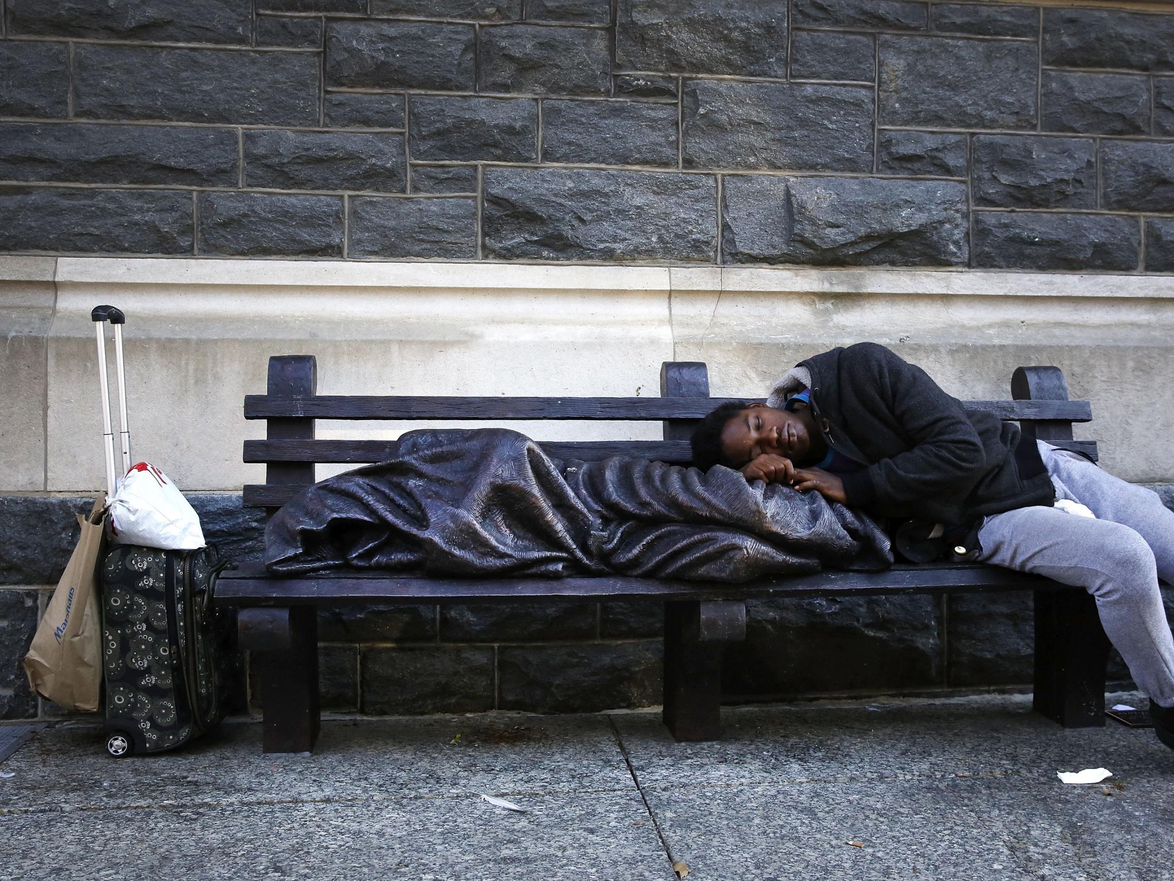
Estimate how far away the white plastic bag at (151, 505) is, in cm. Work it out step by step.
Edge pixels: (107, 521), (200, 521)
True span ≈ 27.2 cm
Apparent span = 200 − 107 = 93 px
Focal length ≈ 1050 px
Depth = focal length × true span / apparent span = 1050 × 27.2 / 93 = 307.1 cm
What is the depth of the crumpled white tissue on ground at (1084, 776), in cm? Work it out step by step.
Edge pixels: (1060, 779), (1111, 773)
True span ≈ 13.9 cm
Apparent span = √((1111 − 1060)² + (779 − 773)²) = 51 px
Depth = focal length × true span / apparent span = 1050 × 13.9 / 51 = 286.2 cm
